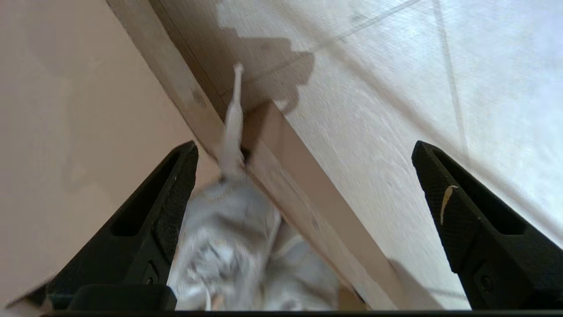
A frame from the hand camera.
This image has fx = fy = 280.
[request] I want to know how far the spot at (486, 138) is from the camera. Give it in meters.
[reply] Around 0.340 m.
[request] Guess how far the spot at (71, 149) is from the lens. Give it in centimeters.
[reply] The spot at (71, 149) sits about 23.3 cm away.
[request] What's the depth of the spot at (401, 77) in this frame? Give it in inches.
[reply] Roughly 12.0 in.
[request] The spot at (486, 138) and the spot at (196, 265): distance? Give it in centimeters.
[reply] 36.3 cm
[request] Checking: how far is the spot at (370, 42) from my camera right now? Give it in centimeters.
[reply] 29.1 cm or so.
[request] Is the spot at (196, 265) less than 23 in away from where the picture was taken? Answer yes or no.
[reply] Yes.
